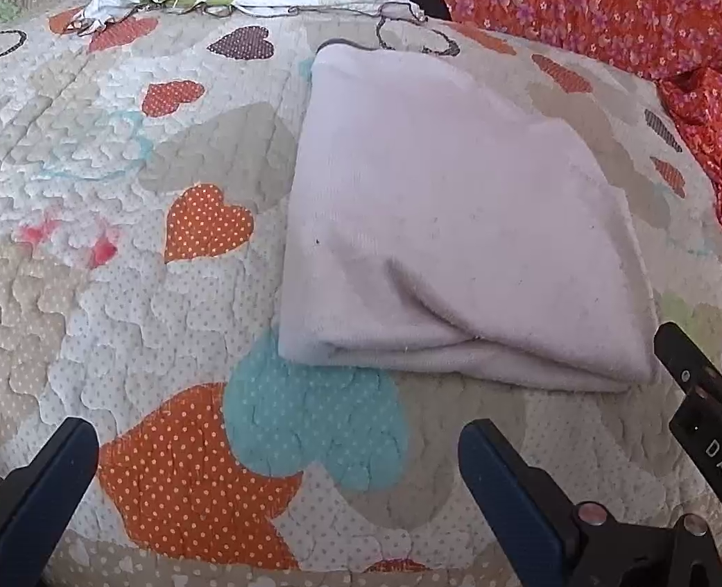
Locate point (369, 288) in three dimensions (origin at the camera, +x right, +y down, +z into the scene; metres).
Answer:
(0.003, -0.002, 0.174)

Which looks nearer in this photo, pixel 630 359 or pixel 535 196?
pixel 630 359

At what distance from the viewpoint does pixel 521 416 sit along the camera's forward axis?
0.656 feet

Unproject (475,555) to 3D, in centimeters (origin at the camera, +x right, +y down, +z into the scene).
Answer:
(5.8, 11.7, 16.3)

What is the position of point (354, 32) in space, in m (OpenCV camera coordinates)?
(0.005, -0.292, 0.418)

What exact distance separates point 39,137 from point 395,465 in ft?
1.179

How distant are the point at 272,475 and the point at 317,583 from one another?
54mm

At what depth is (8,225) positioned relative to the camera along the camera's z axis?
204 millimetres

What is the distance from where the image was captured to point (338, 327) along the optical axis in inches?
6.52

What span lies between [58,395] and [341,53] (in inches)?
13.69

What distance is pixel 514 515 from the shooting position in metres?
0.078

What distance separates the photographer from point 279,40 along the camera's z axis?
39.0cm

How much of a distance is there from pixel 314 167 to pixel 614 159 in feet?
1.164

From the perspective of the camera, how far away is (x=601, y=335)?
0.650 ft

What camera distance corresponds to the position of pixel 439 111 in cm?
28.6

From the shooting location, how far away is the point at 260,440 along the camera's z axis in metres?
0.175

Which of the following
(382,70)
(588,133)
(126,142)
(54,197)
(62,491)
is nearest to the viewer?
(62,491)

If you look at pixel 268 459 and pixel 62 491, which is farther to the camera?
pixel 268 459

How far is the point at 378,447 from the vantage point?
0.597 ft

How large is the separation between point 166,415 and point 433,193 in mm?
171

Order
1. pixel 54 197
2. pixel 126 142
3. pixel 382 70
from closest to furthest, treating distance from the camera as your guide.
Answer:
pixel 54 197 → pixel 126 142 → pixel 382 70

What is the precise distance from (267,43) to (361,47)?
3.88 inches

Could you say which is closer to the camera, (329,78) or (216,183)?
(216,183)
